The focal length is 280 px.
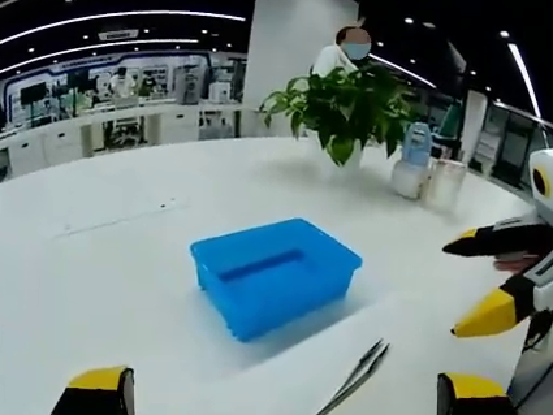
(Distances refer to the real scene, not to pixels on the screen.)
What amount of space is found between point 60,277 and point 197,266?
0.217 metres

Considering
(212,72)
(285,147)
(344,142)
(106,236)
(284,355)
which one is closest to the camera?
(284,355)

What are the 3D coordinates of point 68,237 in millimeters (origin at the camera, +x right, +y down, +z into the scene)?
(-358, 39, 370)

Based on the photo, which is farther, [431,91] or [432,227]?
[431,91]

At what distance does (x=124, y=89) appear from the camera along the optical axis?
11.951 ft

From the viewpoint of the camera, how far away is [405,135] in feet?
2.122

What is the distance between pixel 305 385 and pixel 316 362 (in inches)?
1.18

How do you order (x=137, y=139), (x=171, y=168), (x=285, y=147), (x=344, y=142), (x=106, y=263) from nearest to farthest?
(x=106, y=263) < (x=344, y=142) < (x=171, y=168) < (x=285, y=147) < (x=137, y=139)

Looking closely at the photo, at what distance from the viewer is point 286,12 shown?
240.6 cm

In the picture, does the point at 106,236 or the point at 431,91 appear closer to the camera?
the point at 106,236

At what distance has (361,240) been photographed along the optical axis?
0.454 metres

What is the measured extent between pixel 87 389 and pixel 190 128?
2526 millimetres

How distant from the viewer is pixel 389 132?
631 mm

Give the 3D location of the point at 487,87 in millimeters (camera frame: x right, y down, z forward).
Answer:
(3739, -2323, 3552)

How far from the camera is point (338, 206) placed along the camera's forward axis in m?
0.573

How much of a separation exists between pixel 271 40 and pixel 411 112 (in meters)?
2.557

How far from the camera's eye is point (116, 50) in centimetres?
375.6

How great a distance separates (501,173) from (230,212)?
18.322ft

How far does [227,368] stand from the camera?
21.6 centimetres

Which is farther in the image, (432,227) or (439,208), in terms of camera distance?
(439,208)

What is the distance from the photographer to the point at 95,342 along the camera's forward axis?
0.212 m

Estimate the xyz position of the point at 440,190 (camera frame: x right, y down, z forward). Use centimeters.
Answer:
(41.5, -5.3, 61.1)

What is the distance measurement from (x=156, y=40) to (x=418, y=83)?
15.474 feet
